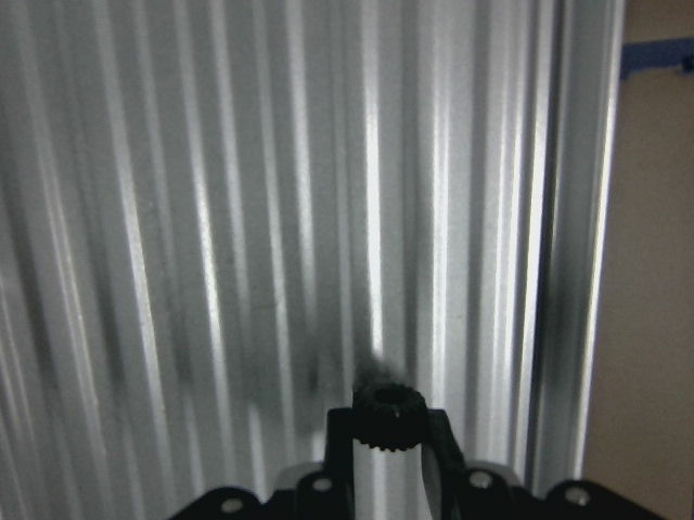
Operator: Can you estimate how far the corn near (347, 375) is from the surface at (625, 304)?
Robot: I can't tell, because I don't see any corn.
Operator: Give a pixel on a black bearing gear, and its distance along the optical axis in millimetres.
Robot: (389, 414), 142 mm
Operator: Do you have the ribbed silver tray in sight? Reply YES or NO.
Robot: YES
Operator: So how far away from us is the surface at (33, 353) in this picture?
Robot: about 147 mm
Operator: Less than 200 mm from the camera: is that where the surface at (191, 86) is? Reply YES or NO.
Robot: YES
